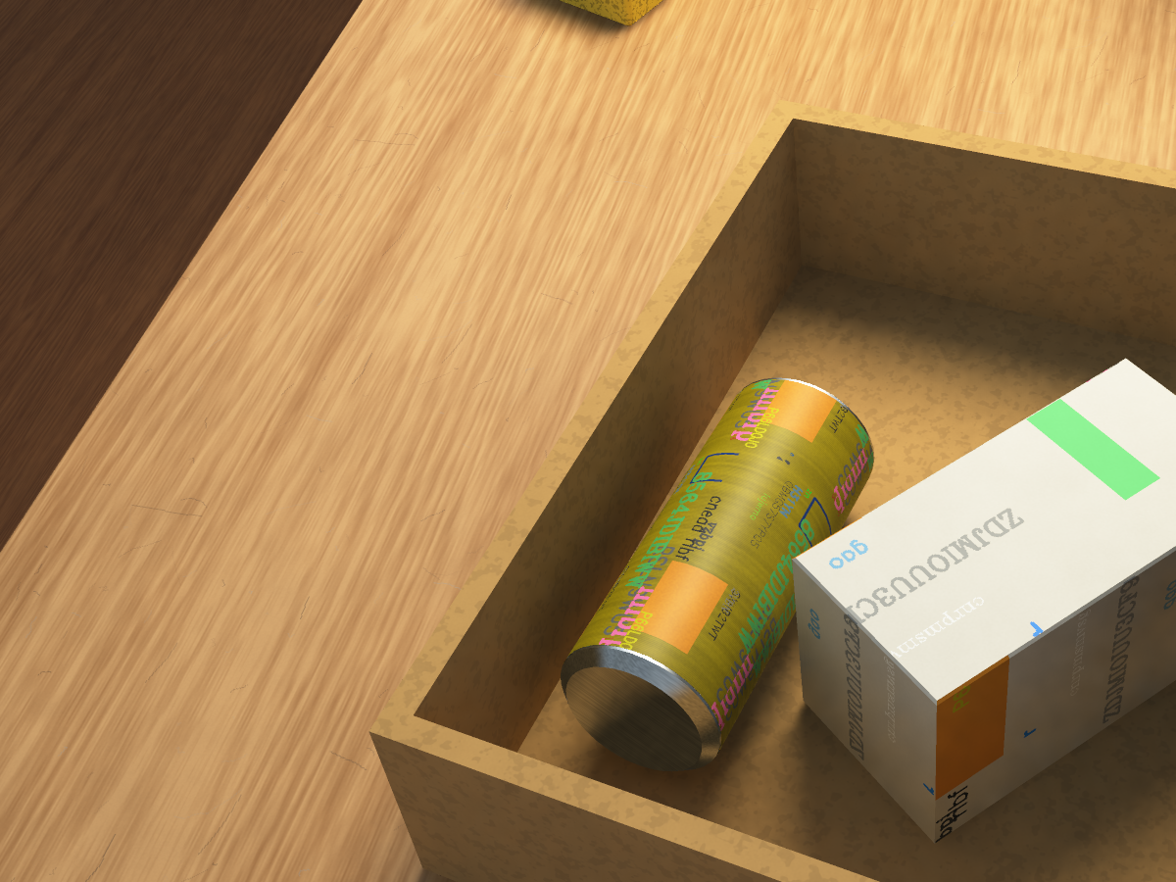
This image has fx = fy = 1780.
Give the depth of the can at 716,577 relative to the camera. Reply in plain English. Roughly 533 millimeters.
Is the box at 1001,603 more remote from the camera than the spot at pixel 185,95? nope
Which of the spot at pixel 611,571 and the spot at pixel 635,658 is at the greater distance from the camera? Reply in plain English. It would be the spot at pixel 611,571.
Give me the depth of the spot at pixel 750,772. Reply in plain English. I'd say 552 millimeters.
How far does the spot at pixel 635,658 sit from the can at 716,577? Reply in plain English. roughly 39 millimeters
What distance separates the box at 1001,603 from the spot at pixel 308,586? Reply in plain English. 254 millimeters
